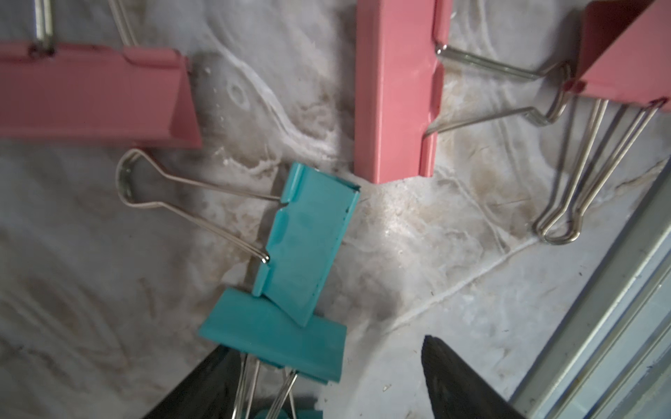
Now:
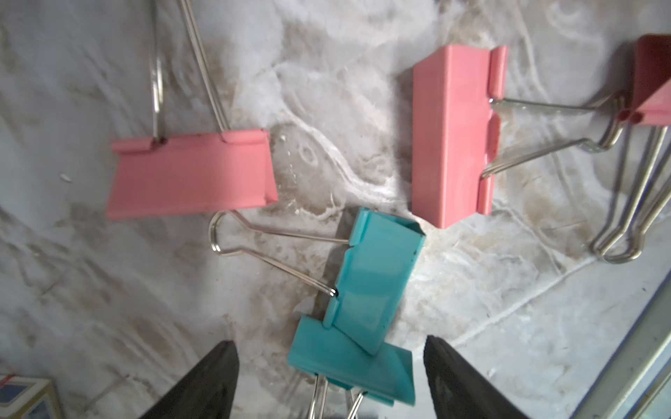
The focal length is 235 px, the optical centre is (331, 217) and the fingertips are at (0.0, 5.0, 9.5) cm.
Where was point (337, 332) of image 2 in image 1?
[267, 302]
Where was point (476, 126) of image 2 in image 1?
[419, 75]
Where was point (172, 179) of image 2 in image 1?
[54, 95]
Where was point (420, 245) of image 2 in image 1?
[353, 203]
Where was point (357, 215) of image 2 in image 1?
[290, 168]
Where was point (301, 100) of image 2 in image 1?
[228, 26]
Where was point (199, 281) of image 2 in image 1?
[108, 238]
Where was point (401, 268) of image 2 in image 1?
[333, 229]
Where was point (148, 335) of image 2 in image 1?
[46, 299]
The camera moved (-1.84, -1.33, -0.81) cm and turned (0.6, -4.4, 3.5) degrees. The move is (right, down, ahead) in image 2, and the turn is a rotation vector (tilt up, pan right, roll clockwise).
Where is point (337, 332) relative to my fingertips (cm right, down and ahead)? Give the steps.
In image 1: (267, 302)
Lens distortion: small
Without the rotation = (267, 302) rotated by (-0.6, 4.4, -3.5) degrees = (291, 306)
Parallax in x = 291 - 337 = -46 px
Pixels from centre = 291 - 331 = -40 px
Depth = (focal length * move right - pixels from centre * move ahead) / parallax = (235 * (-1.84) - (-40) * (-0.81)) / (-46) = (-432.4 - 32.4) / (-46) = -464.8 / (-46) = 10.1 cm
Right of the camera ≈ 0.3 cm
Down from the camera ≈ 4.6 cm
From the fingertips = (right, down, depth) - fingertips = (0.3, 4.6, 10.1) - (0.0, 5.0, 9.5) = (0.3, -0.4, 0.6) cm
Between the fingers? maybe
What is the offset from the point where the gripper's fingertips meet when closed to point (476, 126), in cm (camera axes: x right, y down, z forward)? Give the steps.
In image 1: (419, 75)
Lens distortion: small
Without the rotation = (419, 75) rotated by (-0.6, 4.4, -3.5) degrees = (430, 68)
Parallax in y = 68 - 126 = -58 px
Pixels from centre = 68 - 217 = -149 px
Depth = (focal length * move down - pixels from centre * move ahead) / parallax = (235 * (-1.33) - (-149) * (-0.81)) / (-58) = (-312.55 - 120.69) / (-58) = -433.24 / (-58) = 7.5 cm
Right of the camera ≈ 4.6 cm
Down from the camera ≈ -2.7 cm
From the fingertips = (right, down, depth) - fingertips = (4.6, -2.7, 7.5) - (0.0, 5.0, 9.5) = (4.6, -7.7, -2.0) cm
Between the fingers? no
